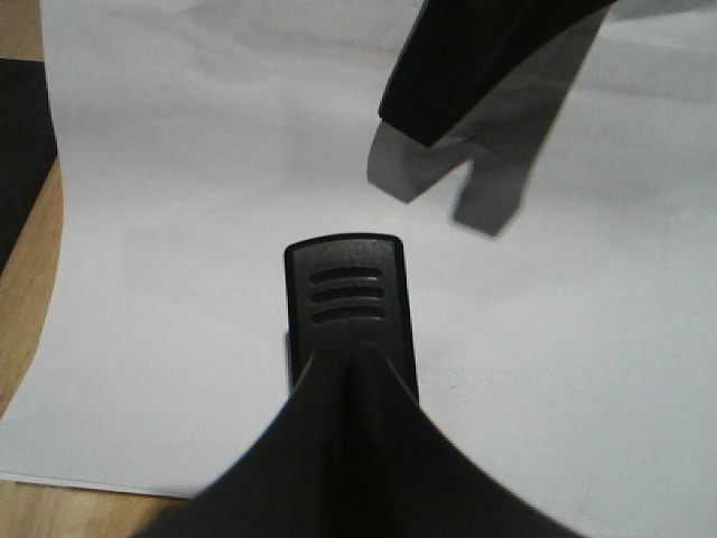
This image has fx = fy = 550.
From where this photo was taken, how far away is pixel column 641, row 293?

Approximately 0.218 m

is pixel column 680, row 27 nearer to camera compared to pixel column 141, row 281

Nope

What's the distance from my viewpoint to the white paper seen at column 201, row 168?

Approximately 0.254 m

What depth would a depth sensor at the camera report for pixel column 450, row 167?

Approximately 0.247 m

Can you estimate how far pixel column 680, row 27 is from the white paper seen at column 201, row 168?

Approximately 0.241 m

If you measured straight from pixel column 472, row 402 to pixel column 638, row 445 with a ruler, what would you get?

Approximately 0.058 m

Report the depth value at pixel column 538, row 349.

Approximately 0.211 m

